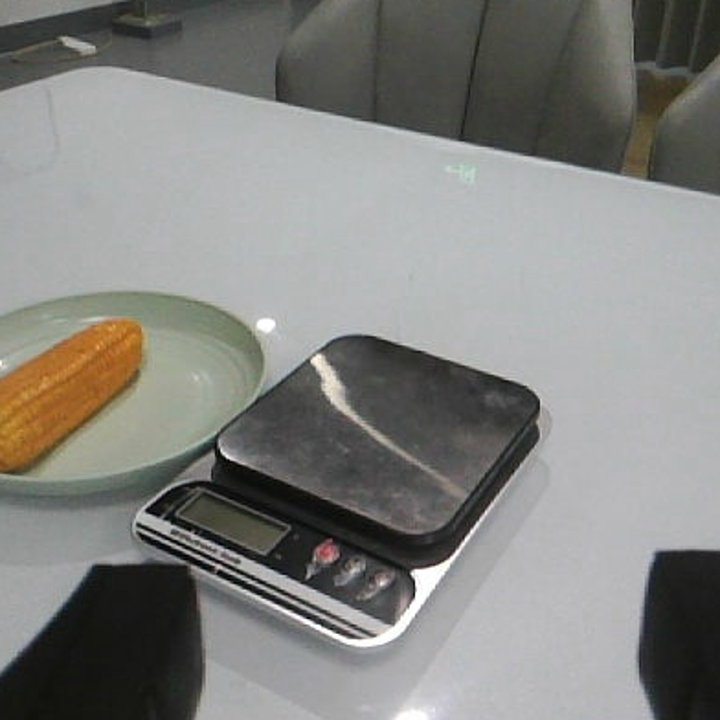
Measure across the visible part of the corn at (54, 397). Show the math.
Actual size ≈ 4.5 cm
Edge pixels: (26, 361), (77, 426)
Size in pixels = √((77 - 26)² + (426 - 361)²) = 83 px
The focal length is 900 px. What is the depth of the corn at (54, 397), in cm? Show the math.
Distance = focal length · actual size / size in pixels = 900 · 4.5 / 83 = 48.8 cm
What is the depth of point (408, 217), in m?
0.792
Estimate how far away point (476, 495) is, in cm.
43.4
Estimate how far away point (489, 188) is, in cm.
85.4
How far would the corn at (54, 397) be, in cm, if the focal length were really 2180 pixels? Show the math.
Distance = focal length · actual size / size in pixels = 2180 · 4.5 / 83 = 118.2 cm
